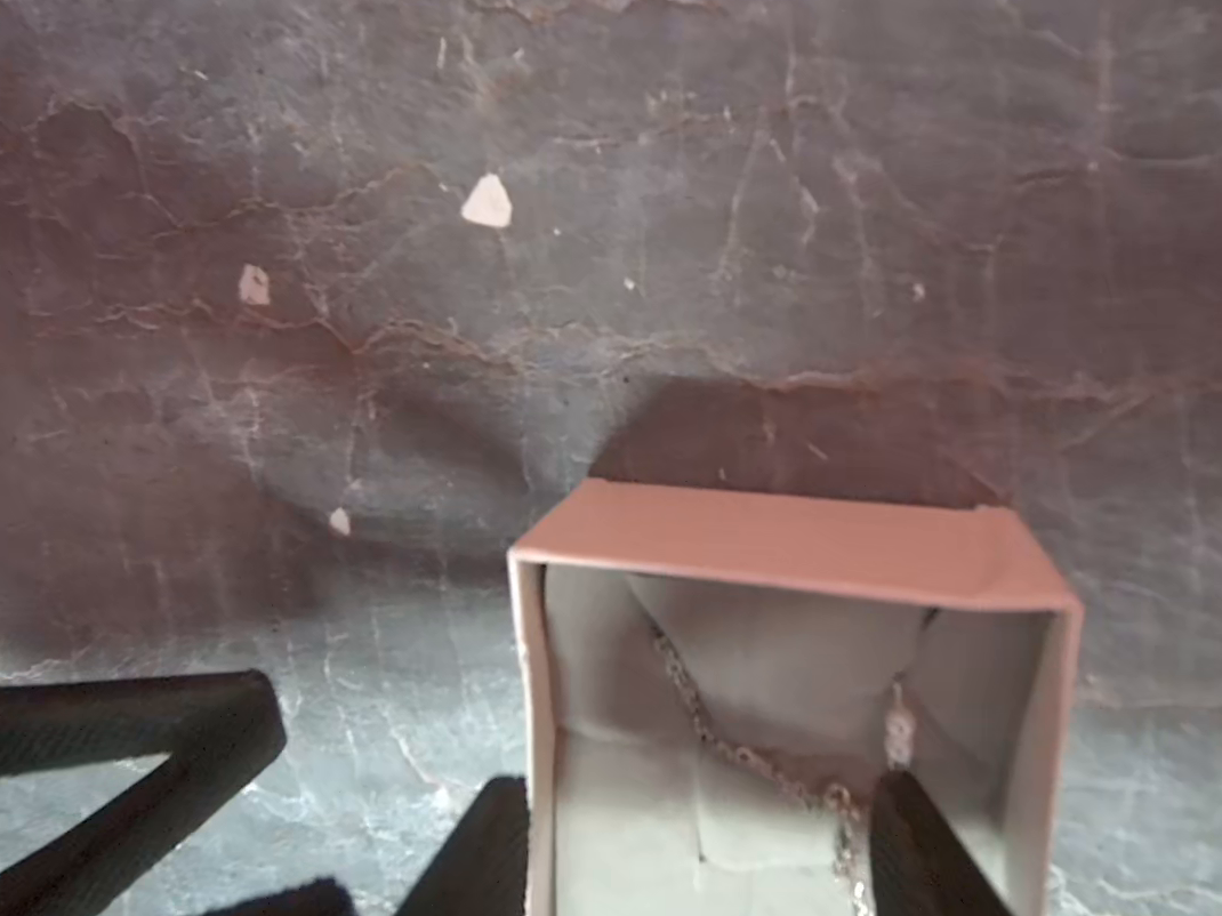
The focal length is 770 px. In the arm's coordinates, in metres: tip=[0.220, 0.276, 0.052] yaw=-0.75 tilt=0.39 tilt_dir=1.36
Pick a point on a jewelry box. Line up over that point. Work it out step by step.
Jewelry box: at (790, 531)
Spot straight below the gripper: (718, 745)
Offset right in the picture ≈ 0.009 m
Offset up in the picture ≈ 0.027 m
Picture right, in the arm's axes = (cos(yaw), sin(yaw)) = (cos(-0.75), sin(-0.75)) = (0.732, -0.682)
Picture up, in the arm's axes = (-sin(yaw), cos(yaw)) = (0.682, 0.732)
Move = offset right · picture right + offset up · picture up = 0.009 · (0.732, -0.682) + 0.027 · (0.682, 0.732) = (0.025, 0.014) m
Target = tip + move = (0.220, 0.276) + (0.025, 0.014) = (0.245, 0.290) m
Distance to move = √(0.025² + 0.014²) = 0.029 m
Already lined up (within 0.02 m)? 0.029 ≥ 0.02, so no
